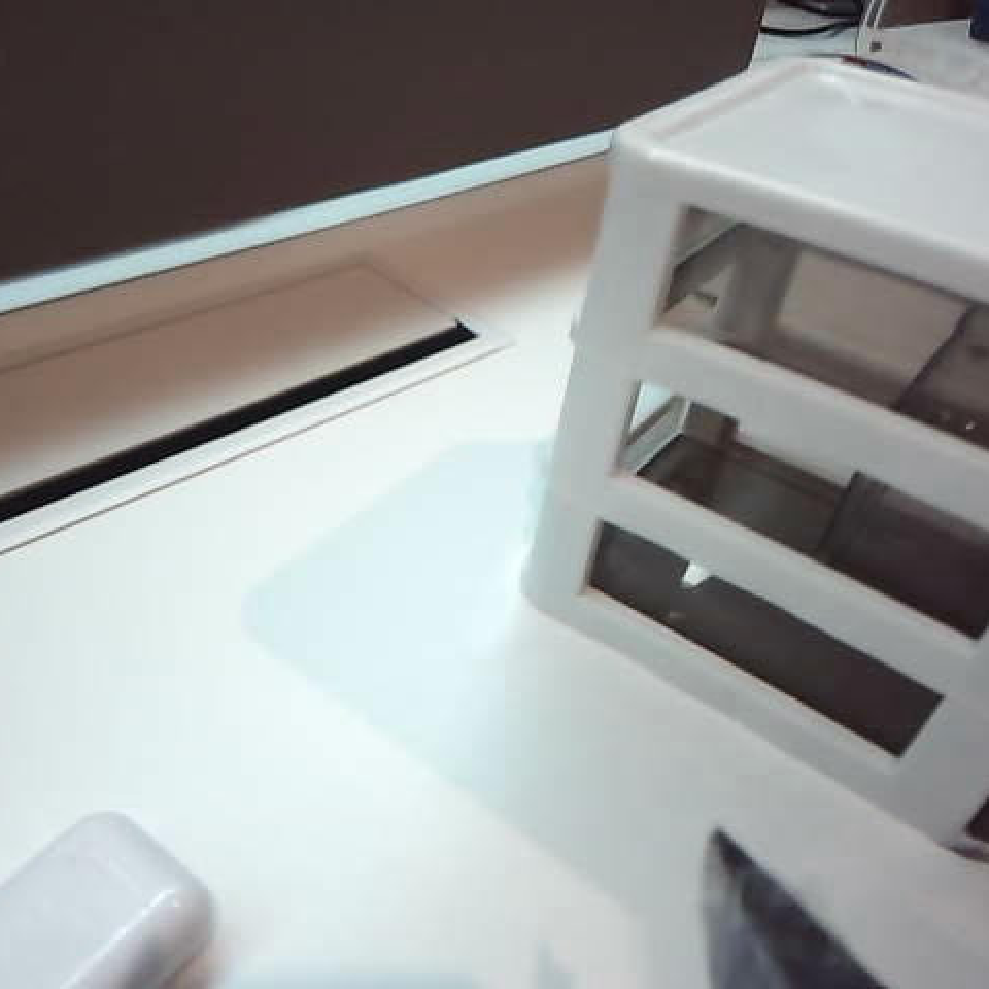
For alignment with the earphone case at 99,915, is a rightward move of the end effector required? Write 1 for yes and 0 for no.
0
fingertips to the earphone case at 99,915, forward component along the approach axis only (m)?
Close to 0.072 meters.
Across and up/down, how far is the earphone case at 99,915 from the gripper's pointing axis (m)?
Move 0.063 meters left and 0.103 meters down.
